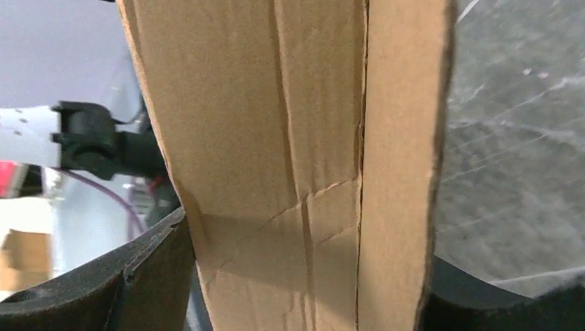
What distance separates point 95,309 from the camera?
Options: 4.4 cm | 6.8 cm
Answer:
6.8 cm
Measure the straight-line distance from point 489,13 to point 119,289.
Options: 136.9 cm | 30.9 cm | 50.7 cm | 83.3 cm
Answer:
30.9 cm
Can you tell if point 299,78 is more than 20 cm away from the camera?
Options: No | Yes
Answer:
No
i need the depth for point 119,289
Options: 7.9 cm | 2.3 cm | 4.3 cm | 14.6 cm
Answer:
7.9 cm
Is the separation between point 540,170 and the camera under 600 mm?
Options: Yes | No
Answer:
Yes
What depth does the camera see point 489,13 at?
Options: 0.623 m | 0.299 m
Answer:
0.299 m
